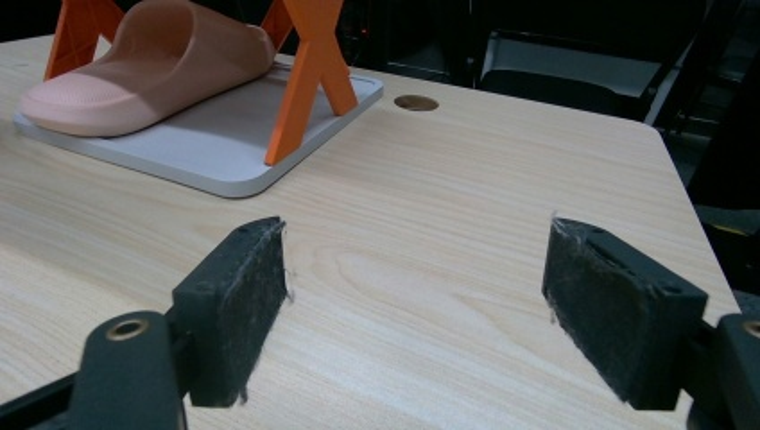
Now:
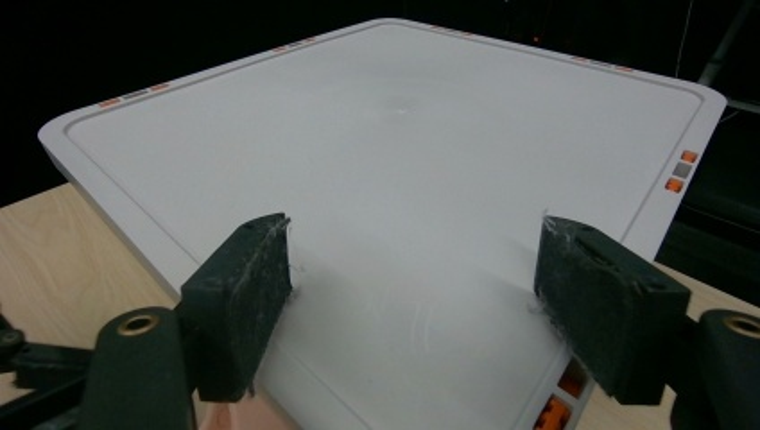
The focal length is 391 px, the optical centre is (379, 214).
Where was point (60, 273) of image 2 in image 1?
out of view
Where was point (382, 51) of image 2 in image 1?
out of view
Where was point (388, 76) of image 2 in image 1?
out of view
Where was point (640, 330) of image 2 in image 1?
on the gripper
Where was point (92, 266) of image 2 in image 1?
out of view
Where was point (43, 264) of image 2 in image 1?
out of view
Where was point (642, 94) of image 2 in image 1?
out of view
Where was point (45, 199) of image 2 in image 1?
out of view
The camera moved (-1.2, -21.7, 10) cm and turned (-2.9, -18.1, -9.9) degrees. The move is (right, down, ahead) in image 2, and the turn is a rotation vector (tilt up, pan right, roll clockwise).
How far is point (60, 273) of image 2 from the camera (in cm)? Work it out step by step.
Match in image 1: out of view, so can't triangulate
Estimated depth ≈ 33.7 cm
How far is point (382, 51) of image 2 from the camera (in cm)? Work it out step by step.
Match in image 1: out of view, so can't triangulate
Estimated depth ≈ 26.7 cm
